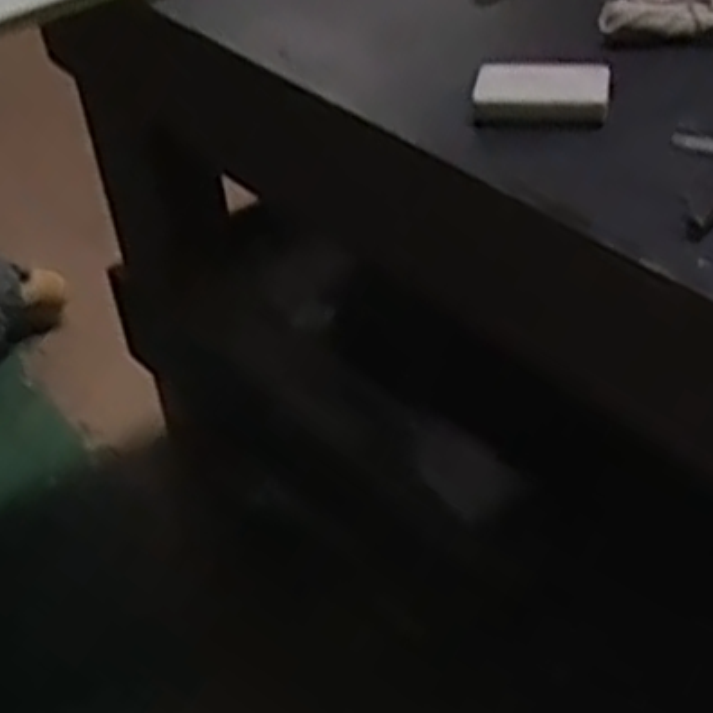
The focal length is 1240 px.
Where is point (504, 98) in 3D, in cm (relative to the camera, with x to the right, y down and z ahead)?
(11.6, -20.1, 97.5)

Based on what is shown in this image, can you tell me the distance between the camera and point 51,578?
1649 millimetres

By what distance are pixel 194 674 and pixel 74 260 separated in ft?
3.267

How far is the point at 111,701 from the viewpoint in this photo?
1623mm

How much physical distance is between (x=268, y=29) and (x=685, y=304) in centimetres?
52.7

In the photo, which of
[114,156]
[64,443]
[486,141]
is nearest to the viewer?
[486,141]

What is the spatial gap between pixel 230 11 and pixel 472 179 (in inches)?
14.34

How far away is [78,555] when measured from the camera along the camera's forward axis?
1648 millimetres

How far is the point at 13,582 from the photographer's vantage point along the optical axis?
165.3cm

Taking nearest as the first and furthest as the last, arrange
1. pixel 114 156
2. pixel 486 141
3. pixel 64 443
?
pixel 486 141 < pixel 114 156 < pixel 64 443

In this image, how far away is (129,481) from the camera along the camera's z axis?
1.862 metres

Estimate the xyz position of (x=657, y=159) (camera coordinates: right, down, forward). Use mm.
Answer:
(221, -144, 900)

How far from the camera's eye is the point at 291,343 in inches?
55.75

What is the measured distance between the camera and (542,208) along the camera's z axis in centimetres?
86.7

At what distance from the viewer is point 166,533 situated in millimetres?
1737

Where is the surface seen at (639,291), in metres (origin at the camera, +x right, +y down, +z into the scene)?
(0.191, -0.044, 0.825)

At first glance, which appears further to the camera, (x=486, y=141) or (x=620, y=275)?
(x=486, y=141)

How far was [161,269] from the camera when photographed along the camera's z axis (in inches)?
62.66

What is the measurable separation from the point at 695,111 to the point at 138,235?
0.845 metres

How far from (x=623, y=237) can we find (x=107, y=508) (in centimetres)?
118.4

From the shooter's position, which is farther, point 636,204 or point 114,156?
point 114,156

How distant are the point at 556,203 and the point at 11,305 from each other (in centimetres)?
154.3
